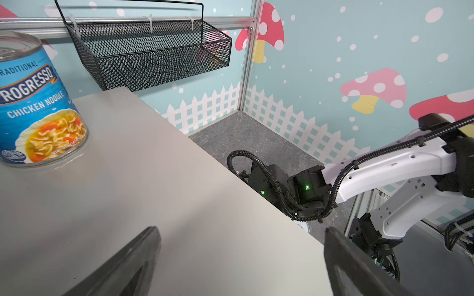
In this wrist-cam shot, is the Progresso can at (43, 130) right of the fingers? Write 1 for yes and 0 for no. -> 0
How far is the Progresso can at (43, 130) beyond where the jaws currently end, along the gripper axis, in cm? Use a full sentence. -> Along the gripper's pointing direction, the Progresso can at (43, 130) lies ahead of the fingertips by 10.9 centimeters.
